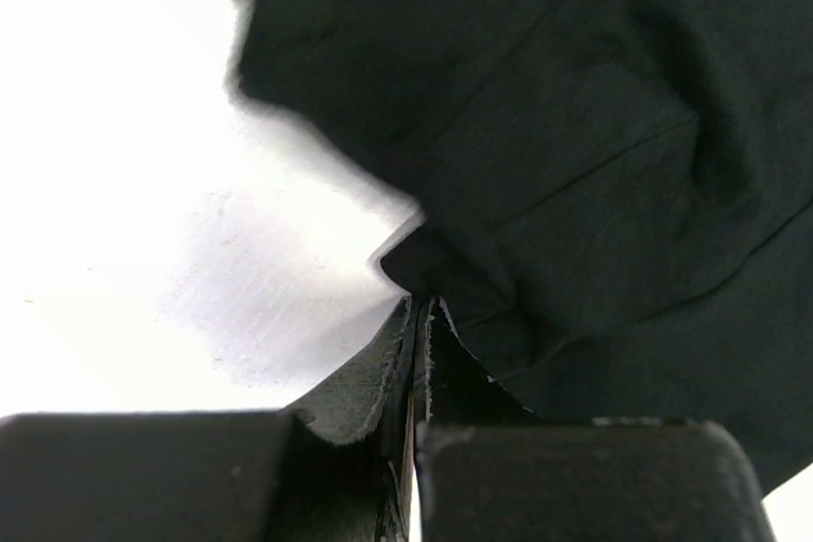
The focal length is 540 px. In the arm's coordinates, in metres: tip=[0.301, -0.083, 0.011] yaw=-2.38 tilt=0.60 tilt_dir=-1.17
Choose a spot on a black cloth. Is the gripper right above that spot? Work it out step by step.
Black cloth: at (618, 78)
Spot straight below the gripper: (422, 302)
Gap right in the picture ≈ 0.052 m
Gap up in the picture ≈ 0.061 m
Picture right, in the arm's axes = (cos(yaw), sin(yaw)) = (cos(-2.38), sin(-2.38)) = (-0.724, -0.690)
Picture up, in the arm's axes = (-sin(yaw), cos(yaw)) = (0.690, -0.724)
Move = gap right × picture right + gap up × picture up = 0.052 × (-0.724, -0.690) + 0.061 × (0.690, -0.724) = (0.004, -0.080) m
New position = tip + move = (0.301, -0.083) + (0.004, -0.080) = (0.305, -0.163) m
Length of the move = √(0.004² + (-0.080)²) = 0.080 m
Lined up (within 0.02 m)? 0.080 ≥ 0.02, so no
